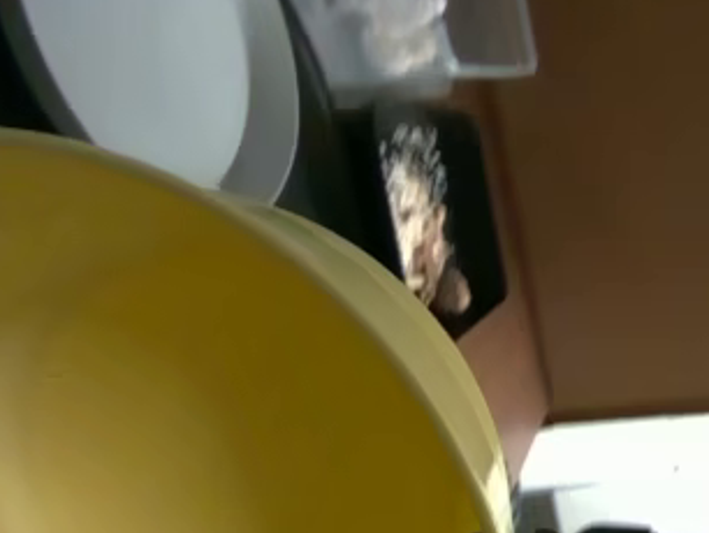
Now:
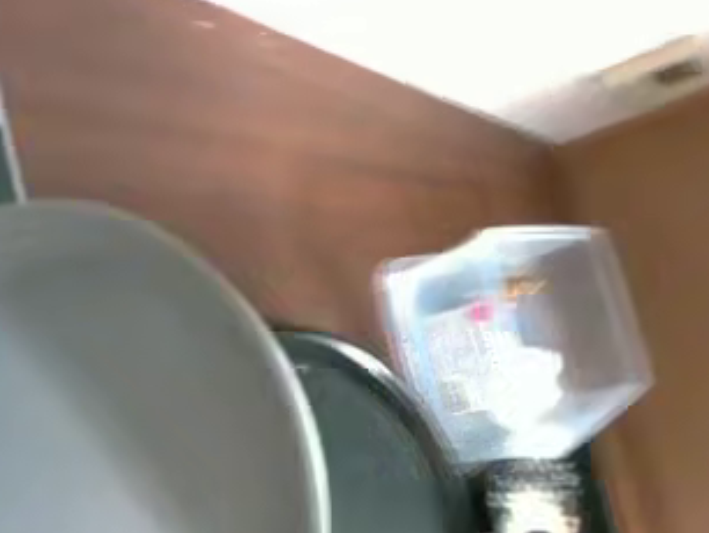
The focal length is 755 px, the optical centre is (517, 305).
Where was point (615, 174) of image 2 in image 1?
out of view
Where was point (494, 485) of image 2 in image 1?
[371, 142]
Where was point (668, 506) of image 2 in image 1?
[536, 243]
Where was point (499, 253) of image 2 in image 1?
out of view
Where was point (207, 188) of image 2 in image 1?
out of view
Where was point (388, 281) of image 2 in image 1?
out of view
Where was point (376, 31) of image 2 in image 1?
out of view
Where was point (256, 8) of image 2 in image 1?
out of view
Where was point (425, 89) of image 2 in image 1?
out of view
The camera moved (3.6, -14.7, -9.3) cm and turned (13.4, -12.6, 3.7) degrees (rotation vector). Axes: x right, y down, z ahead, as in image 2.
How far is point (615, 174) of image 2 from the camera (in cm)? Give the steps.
Match in image 1: out of view, so can't triangulate
Depth ≈ 112.8 cm
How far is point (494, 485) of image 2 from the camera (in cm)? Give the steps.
Match in image 1: (371, 142)
Lens distortion: small
Corrected for the turn = (371, 142) rotated by (-13.4, 12.6, -3.7) degrees = (537, 327)
Shift in y = 327 - 485 = -158 px
Pixels from centre = 327 - 305 = 22 px
Depth = (focal length × move down - pixels from centre × move ahead) / shift = (755 × (-14.7) - 22 × (-9.3)) / (-158) = (-11098.5 - (-204.6)) / (-158) = -10893.9 / (-158) = 68.9 cm
